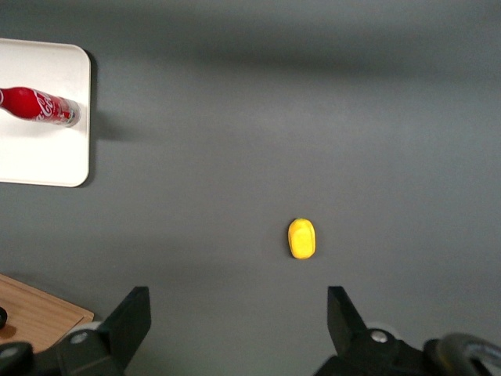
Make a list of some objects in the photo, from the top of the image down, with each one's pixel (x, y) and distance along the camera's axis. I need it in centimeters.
- red coca-cola bottle: [23, 103]; 44.9 cm
- white tray: [31, 153]; 58.5 cm
- yellow object: [301, 240]; 57.2 cm
- brown wooden box: [41, 319]; 54.5 cm

